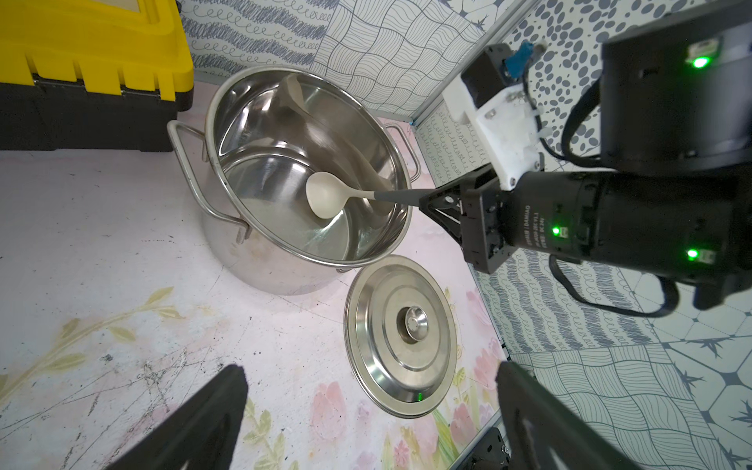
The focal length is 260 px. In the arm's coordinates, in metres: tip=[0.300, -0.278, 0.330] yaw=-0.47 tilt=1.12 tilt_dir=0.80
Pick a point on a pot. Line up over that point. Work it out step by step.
Pot: at (286, 126)
Where the gripper would land: (235, 397)
Error right in the picture ≈ -0.026 m, after correcting for the viewing angle (in raw pixels, the point is right of the landing spot)
Error up in the picture ≈ 0.356 m
Picture right, in the arm's axes = (cos(yaw), sin(yaw)) = (cos(-0.47), sin(-0.47)) = (0.892, -0.453)
Picture up, in the arm's axes = (-sin(yaw), cos(yaw)) = (0.453, 0.892)
Move = error right × picture right + error up × picture up = -0.026 × (0.892, -0.453) + 0.356 × (0.453, 0.892) = (0.138, 0.329) m
Goal = tip + move = (0.300, -0.278) + (0.138, 0.329) = (0.438, 0.051) m
Length of the move = √(0.138² + 0.329²) = 0.357 m
Lined up before the move (within 0.02 m)? 0.357 ≥ 0.02, so no
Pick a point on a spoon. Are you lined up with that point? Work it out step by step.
Spoon: at (327, 193)
Where the gripper would land: (235, 397)
Error right in the picture ≈ 0.071 m
Error up in the picture ≈ 0.293 m
Picture right, in the arm's axes = (cos(yaw), sin(yaw)) = (cos(-0.47), sin(-0.47)) = (0.892, -0.453)
Picture up, in the arm's axes = (-sin(yaw), cos(yaw)) = (0.453, 0.892)
Move = error right × picture right + error up × picture up = 0.071 × (0.892, -0.453) + 0.293 × (0.453, 0.892) = (0.196, 0.229) m
Goal = tip + move = (0.300, -0.278) + (0.196, 0.229) = (0.496, -0.049) m
Length of the move = √(0.196² + 0.229²) = 0.301 m
Lined up (within 0.02 m)? 0.301 ≥ 0.02, so no
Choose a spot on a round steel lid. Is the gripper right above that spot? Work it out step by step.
Round steel lid: at (400, 337)
Where the gripper would land: (235, 397)
Error right in the picture ≈ 0.247 m
Error up in the picture ≈ 0.090 m
Picture right, in the arm's axes = (cos(yaw), sin(yaw)) = (cos(-0.47), sin(-0.47)) = (0.892, -0.453)
Picture up, in the arm's axes = (-sin(yaw), cos(yaw)) = (0.453, 0.892)
Move = error right × picture right + error up × picture up = 0.247 × (0.892, -0.453) + 0.090 × (0.453, 0.892) = (0.261, -0.032) m
Goal = tip + move = (0.300, -0.278) + (0.261, -0.032) = (0.561, -0.310) m
Length of the move = √(0.261² + (-0.032)²) = 0.263 m
Lined up (within 0.02 m)? 0.263 ≥ 0.02, so no
